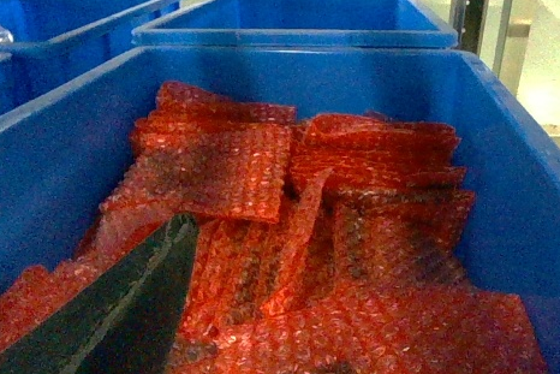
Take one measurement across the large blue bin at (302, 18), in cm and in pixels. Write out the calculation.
Physical size ≈ 34.9 cm
Edges: (164, 17), (441, 19)
Size in pixels = √((441 − 164)² + (19 − 17)²) = 277 px
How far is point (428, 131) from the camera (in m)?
0.429
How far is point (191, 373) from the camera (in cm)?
22.3
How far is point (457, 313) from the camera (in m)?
0.247
